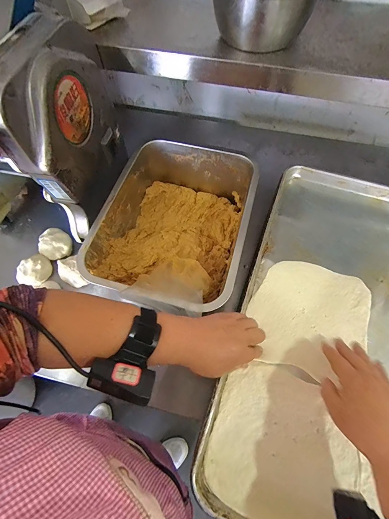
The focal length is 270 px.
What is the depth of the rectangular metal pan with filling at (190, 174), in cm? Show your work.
Endpoints: (183, 143), (144, 305)
Actual span ≈ 33.7 cm
Span in the image = √((183 − 144)² + (305 − 143)²) = 167 px
Distance = focal length × actual span / span in the image = 270 × 33.7 / 167 = 54.5 cm
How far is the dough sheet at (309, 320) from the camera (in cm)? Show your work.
Endpoints: (246, 314), (370, 314)
Actual span ≈ 20.7 cm
Span in the image = 370 − 246 = 124 px
Distance = focal length × actual span / span in the image = 270 × 20.7 / 124 = 45.1 cm
